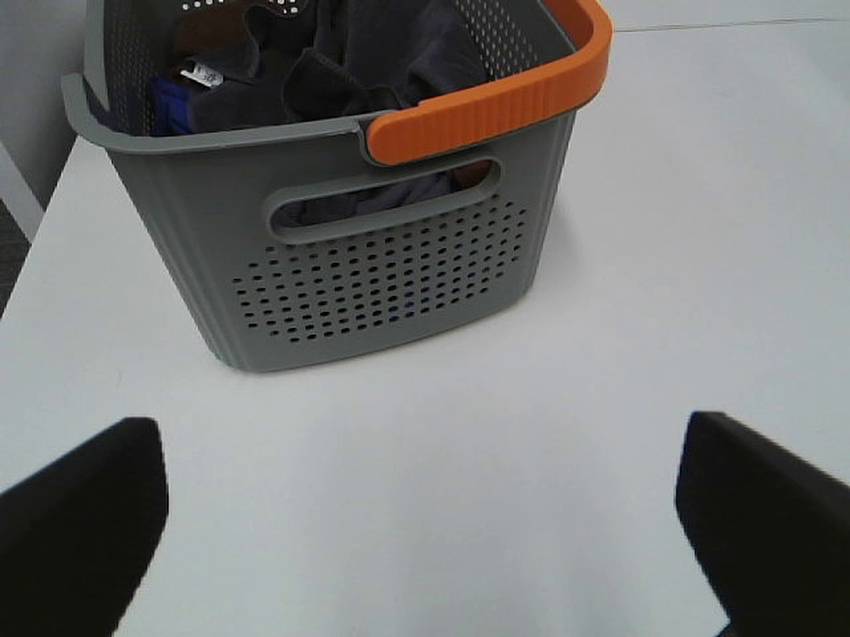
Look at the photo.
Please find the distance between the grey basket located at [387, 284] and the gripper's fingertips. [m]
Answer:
~0.26 m
